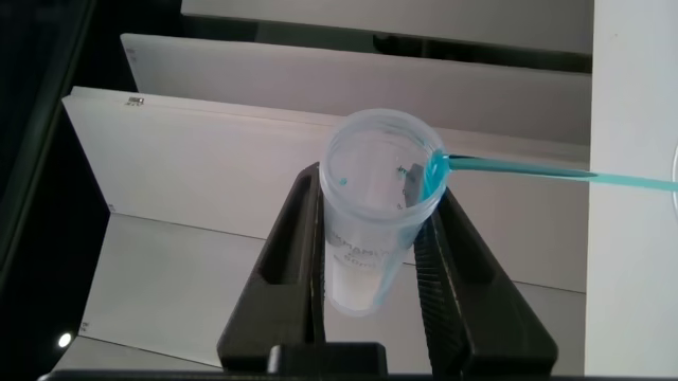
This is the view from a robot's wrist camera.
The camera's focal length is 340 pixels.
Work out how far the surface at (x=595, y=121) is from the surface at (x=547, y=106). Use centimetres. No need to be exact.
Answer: Approximately 75 centimeters
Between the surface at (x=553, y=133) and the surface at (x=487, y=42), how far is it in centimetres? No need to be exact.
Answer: Approximately 52 centimeters
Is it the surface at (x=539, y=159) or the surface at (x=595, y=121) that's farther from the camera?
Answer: The surface at (x=539, y=159)
